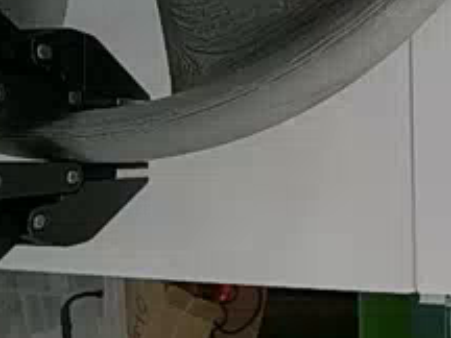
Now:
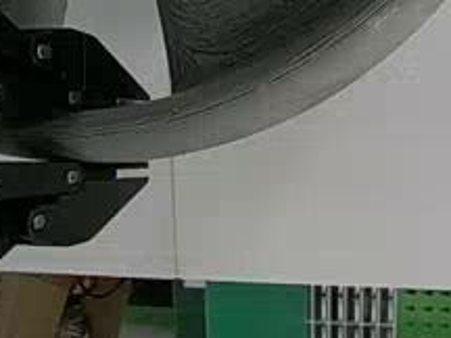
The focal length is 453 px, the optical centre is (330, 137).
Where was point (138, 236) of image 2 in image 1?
[371, 243]
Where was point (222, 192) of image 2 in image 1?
out of view
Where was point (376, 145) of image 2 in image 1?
out of view
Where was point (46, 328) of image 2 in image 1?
out of view
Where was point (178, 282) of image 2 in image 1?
[414, 297]
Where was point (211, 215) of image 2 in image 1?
out of view
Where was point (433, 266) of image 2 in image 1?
out of view
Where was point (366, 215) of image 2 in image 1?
out of view
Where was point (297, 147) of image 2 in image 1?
out of view
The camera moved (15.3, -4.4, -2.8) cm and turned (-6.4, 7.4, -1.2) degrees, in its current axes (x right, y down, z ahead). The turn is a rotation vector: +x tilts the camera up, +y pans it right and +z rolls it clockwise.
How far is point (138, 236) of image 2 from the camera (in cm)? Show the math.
In image 1: (371, 243)
Lens distortion: small
Without the rotation = (371, 243) rotated by (6.4, -7.4, 1.2) degrees = (310, 191)
Parallax in x = 310 - 138 = 172 px
Pixels from centre = 310 - 330 = -20 px
Depth = (focal length * move right - pixels from centre * move ahead) / parallax = (453 * 15.3 - (-20) * (-2.8)) / 172 = (6930.9 - 56) / 172 = 6874.9 / 172 = 40.0 cm
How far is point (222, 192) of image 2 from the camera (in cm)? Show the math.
In image 1: out of view, so can't triangulate
Depth: about 38.5 cm
